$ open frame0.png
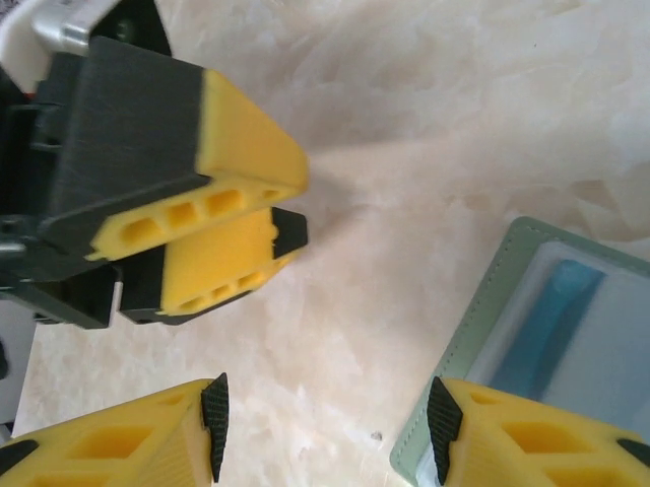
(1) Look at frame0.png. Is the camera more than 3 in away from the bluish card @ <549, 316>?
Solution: Yes
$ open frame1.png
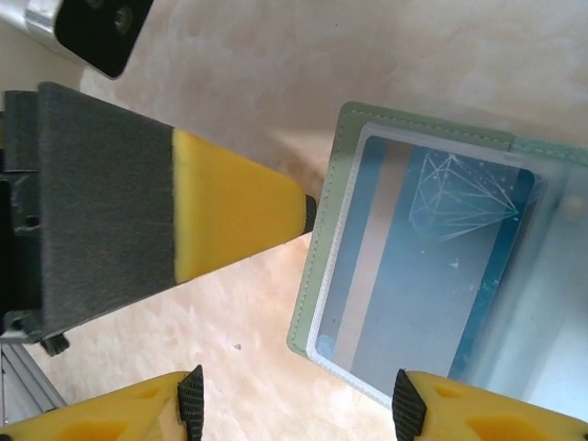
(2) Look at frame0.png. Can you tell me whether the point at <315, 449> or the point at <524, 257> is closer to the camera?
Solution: The point at <524, 257>
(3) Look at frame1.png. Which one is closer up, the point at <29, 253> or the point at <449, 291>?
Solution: The point at <29, 253>
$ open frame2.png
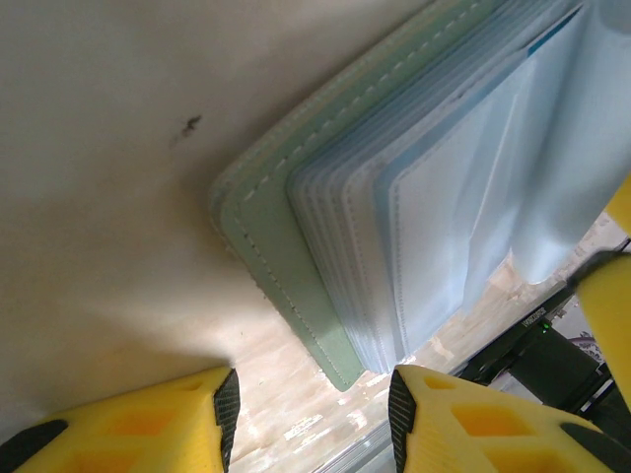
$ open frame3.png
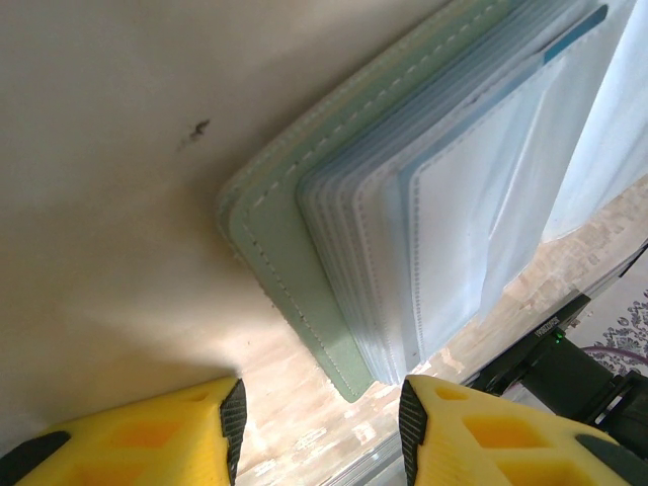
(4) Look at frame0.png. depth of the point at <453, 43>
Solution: 6.7 in
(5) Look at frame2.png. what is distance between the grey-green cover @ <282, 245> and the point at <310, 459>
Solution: 6.6 in
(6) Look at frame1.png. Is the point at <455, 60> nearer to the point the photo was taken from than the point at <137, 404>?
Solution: No
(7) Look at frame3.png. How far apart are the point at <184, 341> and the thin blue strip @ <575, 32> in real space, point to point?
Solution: 3.3 in
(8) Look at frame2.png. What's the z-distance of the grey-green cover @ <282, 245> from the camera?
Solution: 2.5 in
